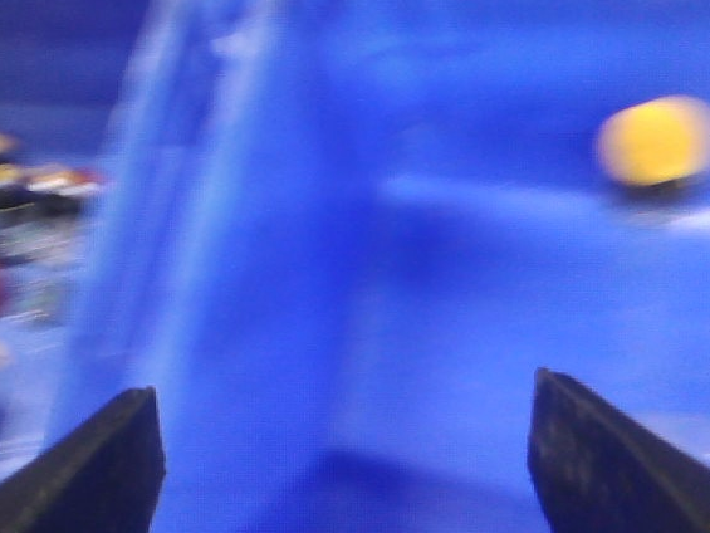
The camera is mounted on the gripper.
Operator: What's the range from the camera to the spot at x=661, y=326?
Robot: Around 311 millimeters.
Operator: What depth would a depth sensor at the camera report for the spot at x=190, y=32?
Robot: Around 281 millimeters.
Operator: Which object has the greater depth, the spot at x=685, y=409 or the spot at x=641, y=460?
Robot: The spot at x=685, y=409.
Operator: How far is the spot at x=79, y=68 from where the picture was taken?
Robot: Around 439 millimeters.
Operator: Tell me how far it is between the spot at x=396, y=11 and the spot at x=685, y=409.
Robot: Around 236 millimeters.
